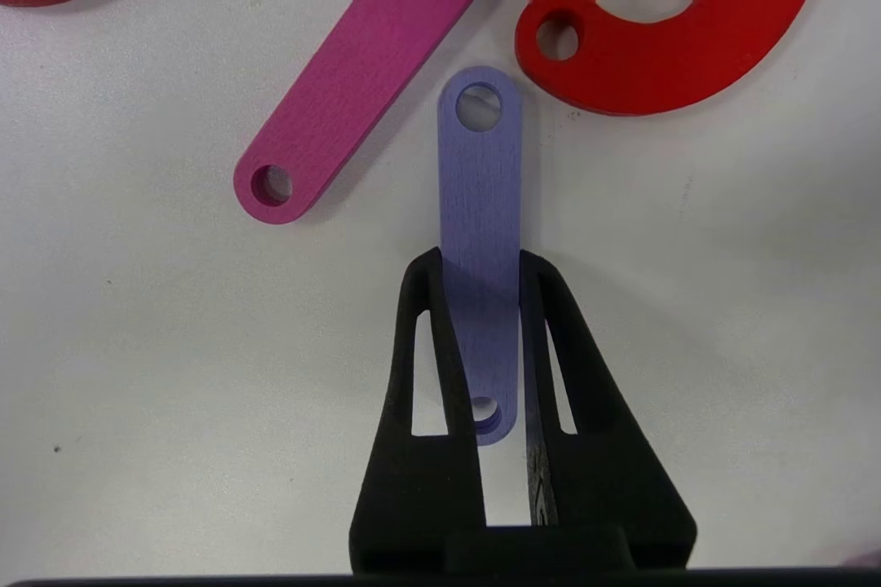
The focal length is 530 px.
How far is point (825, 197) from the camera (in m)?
0.126
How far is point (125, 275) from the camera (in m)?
0.129
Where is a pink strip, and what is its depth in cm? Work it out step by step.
Pixel: (387, 35)
Edges: (307, 65), (377, 120)
Apparent size = √((377 − 307)² + (120 − 65)²) = 89 px
True size ≈ 1.8 cm
Distance from the camera = focal length × true size ÷ apparent size = 530 × 1.8 ÷ 89 = 10.7 cm
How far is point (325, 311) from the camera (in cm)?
13.2
